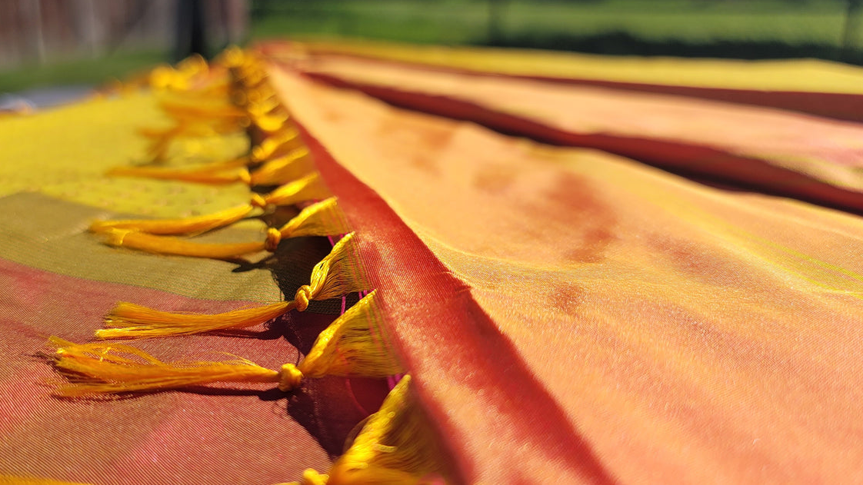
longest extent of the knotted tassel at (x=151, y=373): 7.0 cm
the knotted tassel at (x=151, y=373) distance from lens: 17.0 cm
